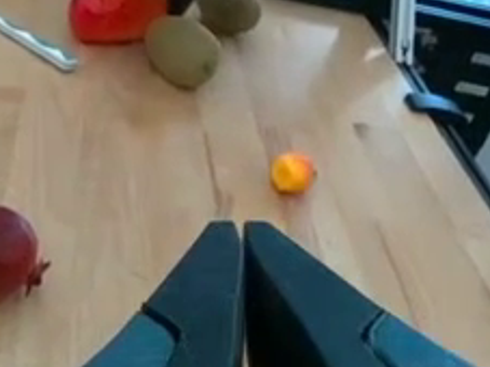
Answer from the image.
I'm wondering whether the brownish-green oval fruit located at (182, 44) is less wide than 30 millimeters.
No.
The brownish-green oval fruit located at (182, 44) vs the orange toy fruit located at (292, 169), which is nearer the lens?
The orange toy fruit.
What is the Euclidean distance between the brownish-green oval fruit located at (182, 44) and the orange toy fruit located at (292, 169)? A rough figure will do.
~152 millimeters.
